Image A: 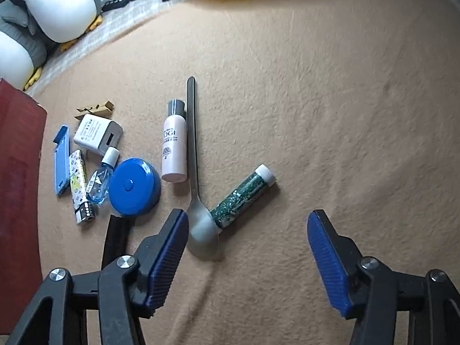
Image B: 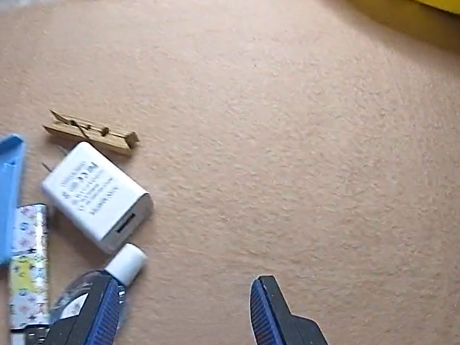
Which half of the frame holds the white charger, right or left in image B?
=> Left.
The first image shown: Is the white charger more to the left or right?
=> Left.
